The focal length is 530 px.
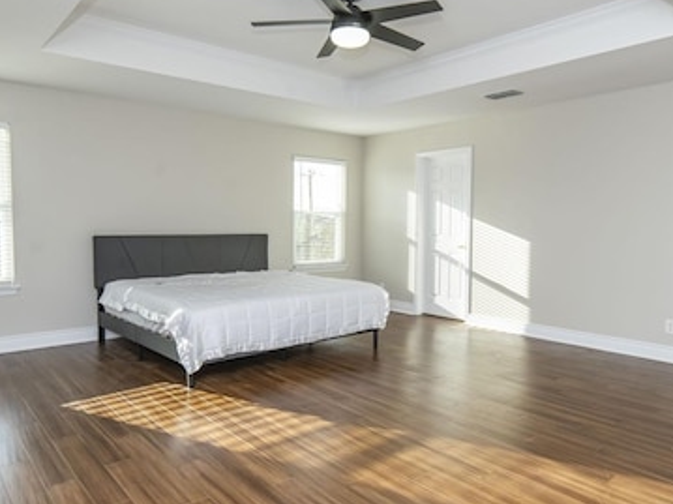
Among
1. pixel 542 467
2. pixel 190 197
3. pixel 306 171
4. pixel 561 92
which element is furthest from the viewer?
pixel 306 171

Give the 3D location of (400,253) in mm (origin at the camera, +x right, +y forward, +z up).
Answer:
(914, 7447, -23)

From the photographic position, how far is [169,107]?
19.7ft

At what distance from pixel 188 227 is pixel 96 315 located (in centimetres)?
138

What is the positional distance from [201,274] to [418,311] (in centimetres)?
299

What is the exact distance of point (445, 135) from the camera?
678 centimetres

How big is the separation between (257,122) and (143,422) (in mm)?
4346

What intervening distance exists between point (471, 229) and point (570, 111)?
1.78 meters

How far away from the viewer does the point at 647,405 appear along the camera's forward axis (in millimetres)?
3642

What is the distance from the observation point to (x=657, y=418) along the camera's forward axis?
3.40m

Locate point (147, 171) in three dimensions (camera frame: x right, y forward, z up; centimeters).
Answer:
(-208, 591, 89)

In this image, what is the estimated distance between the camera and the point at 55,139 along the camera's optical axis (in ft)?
17.5

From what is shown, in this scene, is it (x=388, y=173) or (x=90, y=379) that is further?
(x=388, y=173)

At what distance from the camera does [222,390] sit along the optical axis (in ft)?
13.2

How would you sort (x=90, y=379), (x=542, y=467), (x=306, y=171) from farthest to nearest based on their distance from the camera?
(x=306, y=171) > (x=90, y=379) > (x=542, y=467)

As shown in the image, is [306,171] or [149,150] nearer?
[149,150]

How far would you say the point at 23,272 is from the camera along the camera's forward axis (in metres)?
5.22

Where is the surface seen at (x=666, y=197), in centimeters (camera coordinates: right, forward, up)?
(308, 481, 51)

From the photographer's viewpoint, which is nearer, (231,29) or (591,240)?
(231,29)

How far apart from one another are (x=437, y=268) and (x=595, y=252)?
2.21 meters

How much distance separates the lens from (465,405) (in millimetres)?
3638

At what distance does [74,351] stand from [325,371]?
2503 mm

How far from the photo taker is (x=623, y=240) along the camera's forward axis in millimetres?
5127
